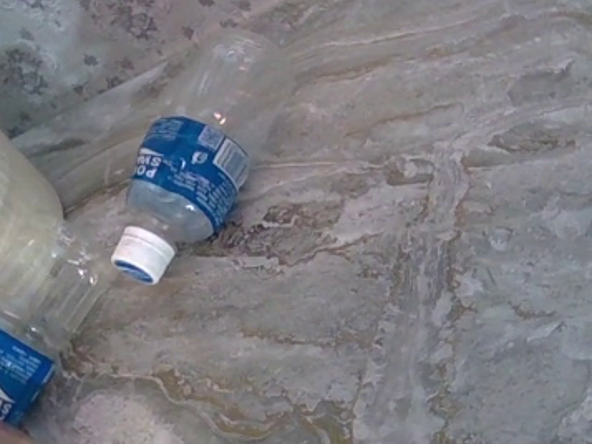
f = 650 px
Prompt: Give me the range from the camera to point (498, 292). Answer in a sentence.
Response: The estimated depth of point (498, 292) from the camera is 29.8 cm.

Prompt: how far apart point (53, 395) and point (360, 405)
Answer in a sentence.
Response: A string stretched from point (53, 395) to point (360, 405) would measure 19.1 cm.

Prompt: What depth would a depth sensor at the camera report for point (360, 405)? Answer in a sentence.
Response: The distance between the lens and point (360, 405) is 29.0 cm.

Prompt: what is distance between point (213, 164) and point (450, 105)
Answer in a sentence.
Response: Measured in 3D, the distance from point (213, 164) to point (450, 105) is 13.7 cm.

Prompt: Which has the larger distance to the camera, point (70, 196) or point (53, 395)? Answer in a sentence.
Response: Between point (70, 196) and point (53, 395), the one lying at greater depth is point (70, 196).

Prompt: Say how far point (498, 292) is from point (70, 196). Answer in a sentence.
Response: A straight line from point (498, 292) to point (70, 196) would be 32.3 cm long.

